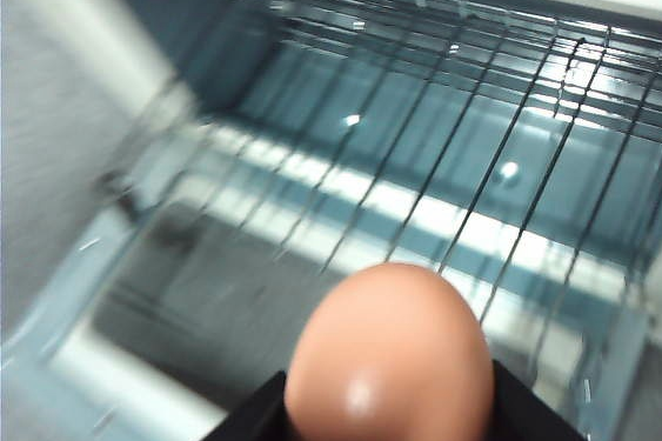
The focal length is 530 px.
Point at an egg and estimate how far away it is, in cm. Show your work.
Location: (390, 386)
Endpoints: (285, 401), (490, 401)
Size in pixels = 490 - 285 = 205 px
True size ≈ 3.7 cm
Depth = focal length * true size / size in pixels = 530 * 3.7 / 205 = 9.6 cm
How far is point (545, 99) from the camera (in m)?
0.297
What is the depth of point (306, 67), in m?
0.342
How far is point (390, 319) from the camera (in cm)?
9.5
